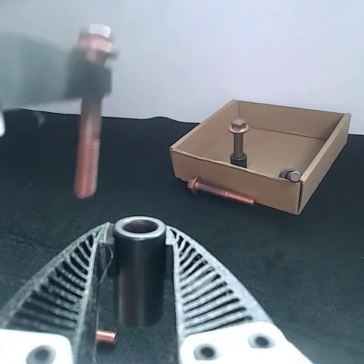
The upright sleeve @ (140,281) length in centimeters? Leave out the unit. 4.3
Before I do anything, I need to know how wide the upright sleeve @ (140,281) is. Report lengths in centimeters. Leave out the unit. 1.9
What's the distance to the upright sleeve @ (140,281) from the camera position in centimeters? Leave out the unit. 12.6
